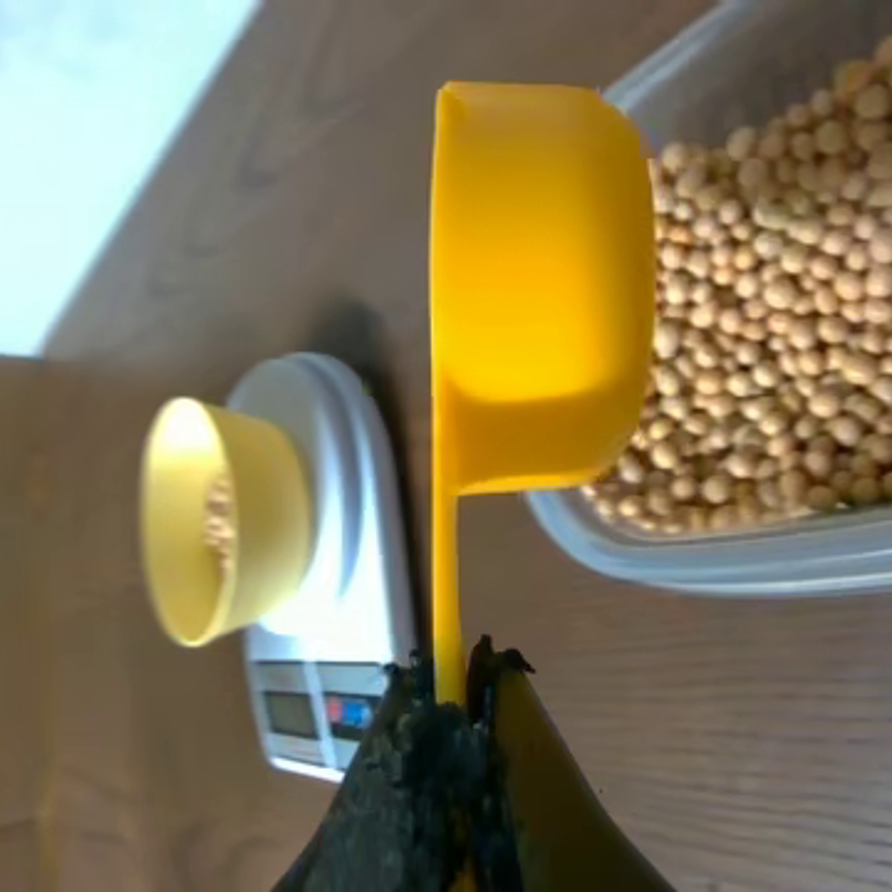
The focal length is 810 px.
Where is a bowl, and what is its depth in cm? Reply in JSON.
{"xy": [199, 519], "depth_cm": 44.0}
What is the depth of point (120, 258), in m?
0.78
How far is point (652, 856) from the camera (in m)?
0.27
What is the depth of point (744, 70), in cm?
17.6
